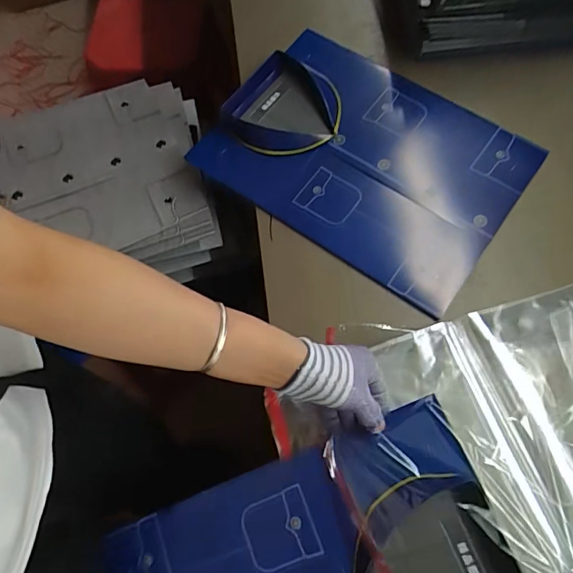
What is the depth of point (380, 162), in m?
0.577
